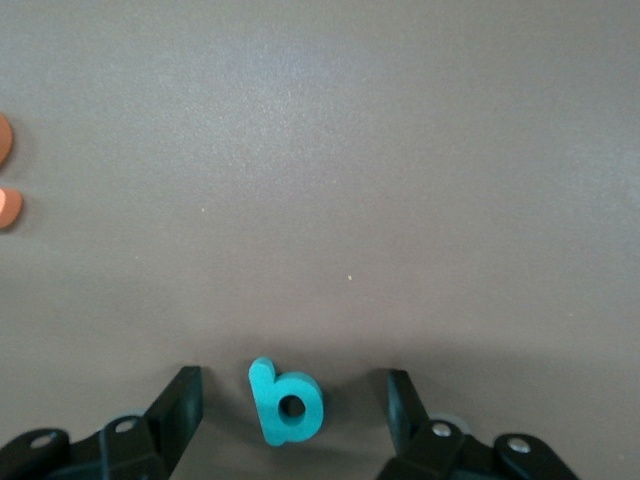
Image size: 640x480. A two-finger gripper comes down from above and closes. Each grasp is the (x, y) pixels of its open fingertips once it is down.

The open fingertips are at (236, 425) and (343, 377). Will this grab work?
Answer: Yes

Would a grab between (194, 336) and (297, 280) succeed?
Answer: No

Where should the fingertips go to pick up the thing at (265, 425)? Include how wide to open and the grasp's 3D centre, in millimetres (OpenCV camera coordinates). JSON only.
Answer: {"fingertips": [[231, 407], [349, 383]], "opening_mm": 48, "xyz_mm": [-13, 60, 151]}

